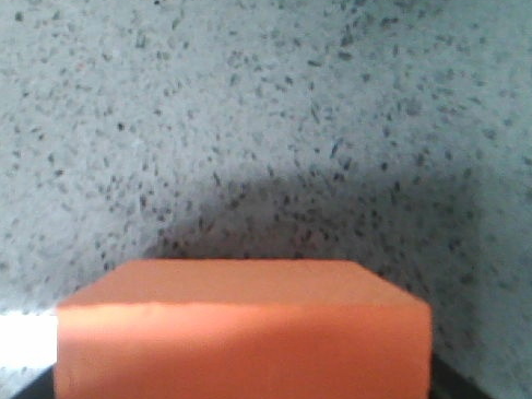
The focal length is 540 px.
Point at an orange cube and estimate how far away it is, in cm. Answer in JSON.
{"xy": [244, 392], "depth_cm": 8.2}
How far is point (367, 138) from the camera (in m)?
0.147
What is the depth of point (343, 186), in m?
0.148
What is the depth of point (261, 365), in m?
0.081
